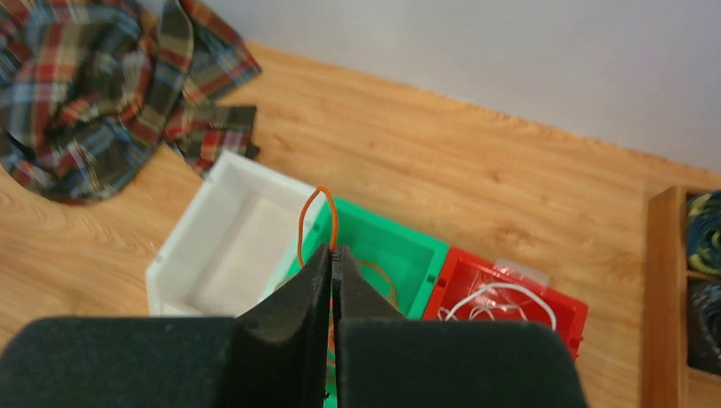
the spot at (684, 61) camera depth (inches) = 13
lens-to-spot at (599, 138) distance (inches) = 18
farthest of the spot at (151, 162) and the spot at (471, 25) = spot at (151, 162)
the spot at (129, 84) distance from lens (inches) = 18
